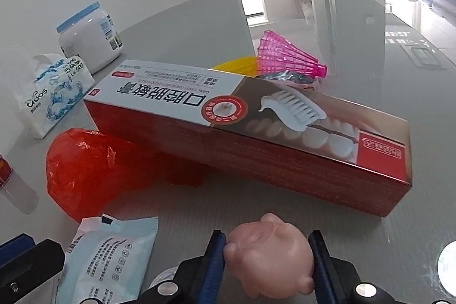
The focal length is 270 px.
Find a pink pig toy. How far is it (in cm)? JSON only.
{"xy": [271, 262], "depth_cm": 9.4}
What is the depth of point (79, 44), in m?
0.417
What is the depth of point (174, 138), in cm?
14.6
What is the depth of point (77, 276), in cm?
11.2
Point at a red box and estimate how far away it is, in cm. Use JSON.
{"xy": [265, 144], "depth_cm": 12.6}
